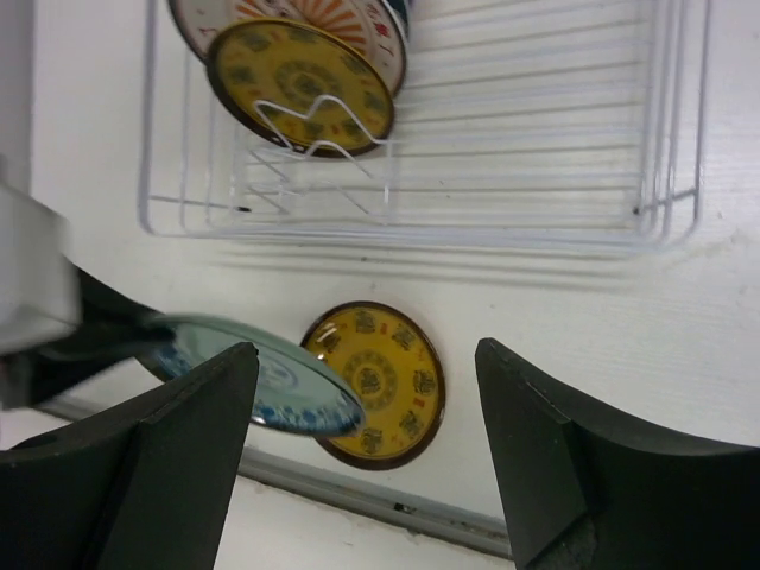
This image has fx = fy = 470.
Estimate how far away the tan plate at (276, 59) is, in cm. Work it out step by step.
True span: about 14.5 cm
Edges: (211, 43), (389, 132)
Apparent span = sqrt((389 - 211)^2 + (132 - 43)^2) = 199 px
Depth = focal length * true span / apparent span = 470 * 14.5 / 199 = 34.2 cm
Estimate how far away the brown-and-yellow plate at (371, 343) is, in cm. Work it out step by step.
True span: about 14.7 cm
Edges: (362, 302), (391, 468)
Apparent span = sqrt((391 - 362)^2 + (468 - 302)^2) = 169 px
Depth = focal length * true span / apparent span = 470 * 14.7 / 169 = 40.9 cm
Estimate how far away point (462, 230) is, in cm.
39.2
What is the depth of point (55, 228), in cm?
14.1
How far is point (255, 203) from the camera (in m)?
0.481
